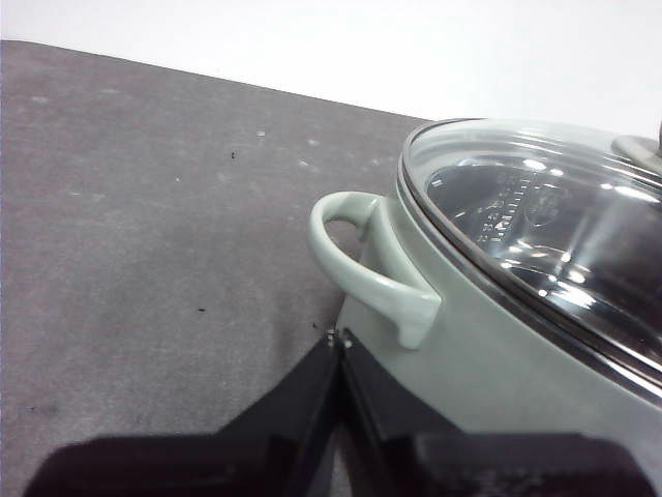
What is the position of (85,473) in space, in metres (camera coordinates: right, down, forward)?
(-0.028, 0.025, 0.052)

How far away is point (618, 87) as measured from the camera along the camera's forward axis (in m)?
0.800

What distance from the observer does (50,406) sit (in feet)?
0.729

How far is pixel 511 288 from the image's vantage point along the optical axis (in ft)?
0.457

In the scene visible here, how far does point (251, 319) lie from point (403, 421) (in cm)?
22.9

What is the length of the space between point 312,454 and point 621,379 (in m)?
0.088

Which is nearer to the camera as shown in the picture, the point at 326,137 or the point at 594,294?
the point at 594,294

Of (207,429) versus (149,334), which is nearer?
(207,429)

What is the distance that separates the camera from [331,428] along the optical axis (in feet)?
0.364

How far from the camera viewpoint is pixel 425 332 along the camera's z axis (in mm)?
162

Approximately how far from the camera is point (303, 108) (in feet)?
2.282

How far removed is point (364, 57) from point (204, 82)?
24.7 cm

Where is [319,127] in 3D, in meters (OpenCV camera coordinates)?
(-0.027, -0.164, 0.636)

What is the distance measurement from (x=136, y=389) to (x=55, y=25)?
642 mm

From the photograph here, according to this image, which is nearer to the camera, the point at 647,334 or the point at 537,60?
the point at 647,334

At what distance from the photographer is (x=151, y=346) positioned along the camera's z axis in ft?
0.869

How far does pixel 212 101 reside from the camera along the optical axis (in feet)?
2.043

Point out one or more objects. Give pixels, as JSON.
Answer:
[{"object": "steamer handle", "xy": [361, 263]}]
